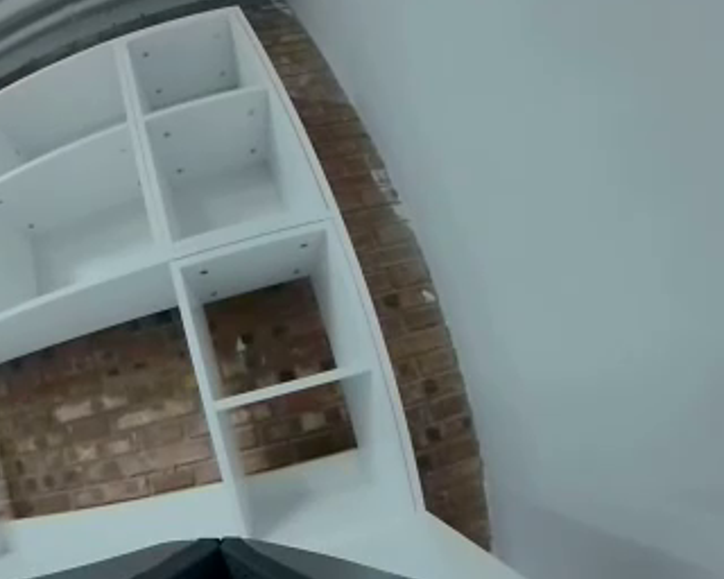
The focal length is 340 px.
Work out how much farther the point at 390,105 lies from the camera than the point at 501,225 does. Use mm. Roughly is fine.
222
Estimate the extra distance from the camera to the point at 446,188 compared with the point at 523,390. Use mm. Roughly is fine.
112
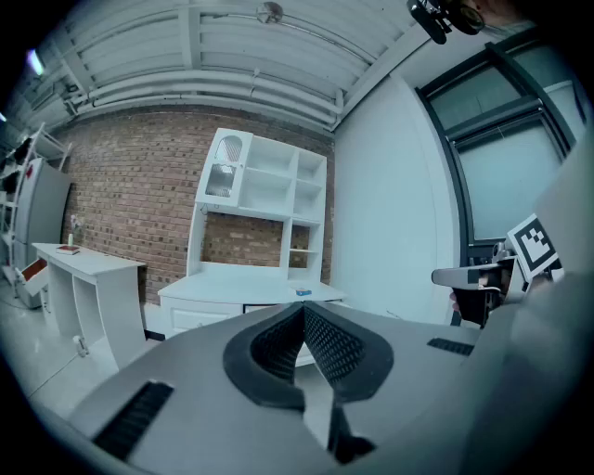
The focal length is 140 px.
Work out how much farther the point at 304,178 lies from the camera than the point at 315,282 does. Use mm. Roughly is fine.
313
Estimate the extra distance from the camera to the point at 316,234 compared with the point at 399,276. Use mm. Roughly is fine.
421
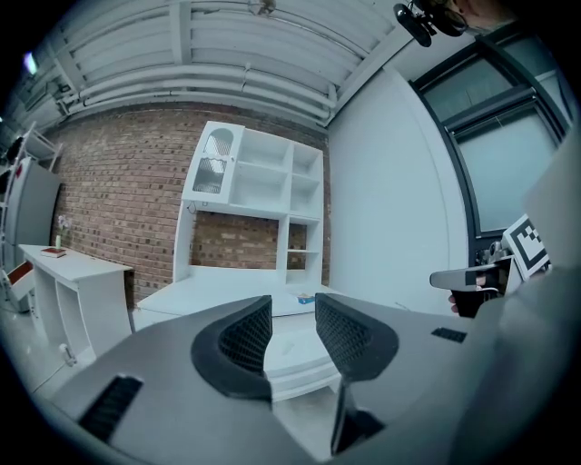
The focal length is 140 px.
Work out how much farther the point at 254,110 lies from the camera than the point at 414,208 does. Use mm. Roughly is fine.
568
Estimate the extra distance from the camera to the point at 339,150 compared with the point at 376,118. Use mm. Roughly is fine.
501
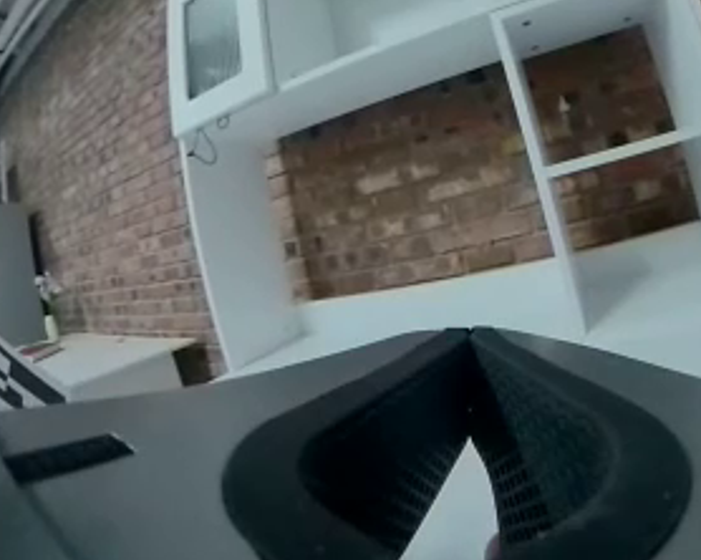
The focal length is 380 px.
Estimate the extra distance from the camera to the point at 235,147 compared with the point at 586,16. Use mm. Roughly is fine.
499
